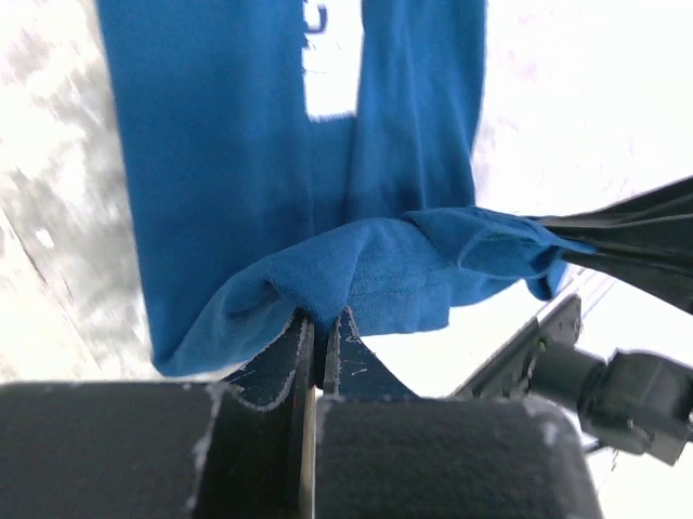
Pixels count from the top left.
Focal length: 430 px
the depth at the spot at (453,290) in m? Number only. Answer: 0.198
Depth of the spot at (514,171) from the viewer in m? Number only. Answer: 0.357
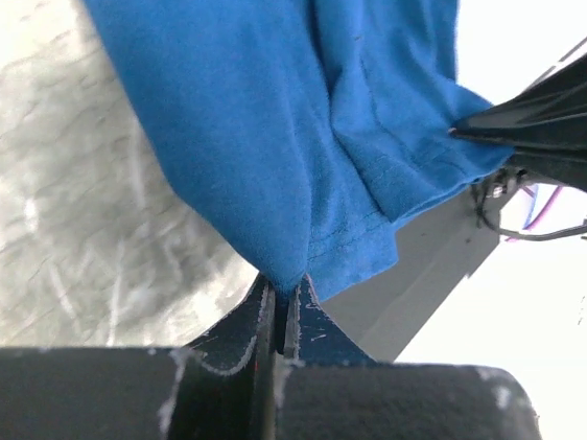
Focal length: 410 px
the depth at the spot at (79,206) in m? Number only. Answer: 0.145
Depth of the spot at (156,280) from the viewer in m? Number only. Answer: 0.170
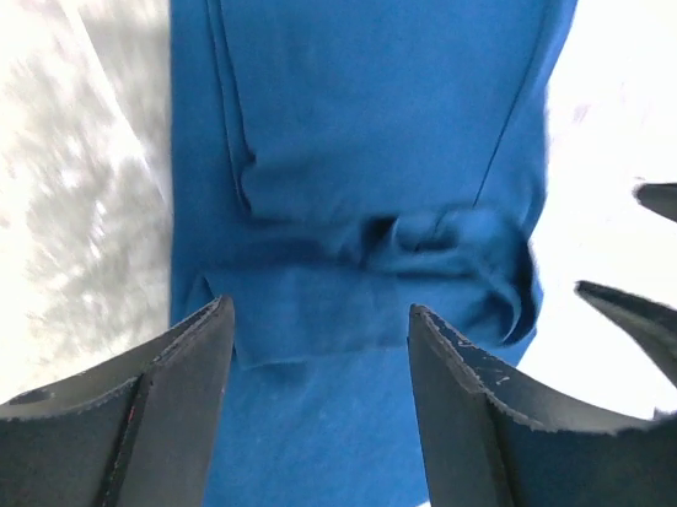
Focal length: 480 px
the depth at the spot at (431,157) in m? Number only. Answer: 0.240
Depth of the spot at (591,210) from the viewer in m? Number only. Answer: 0.381
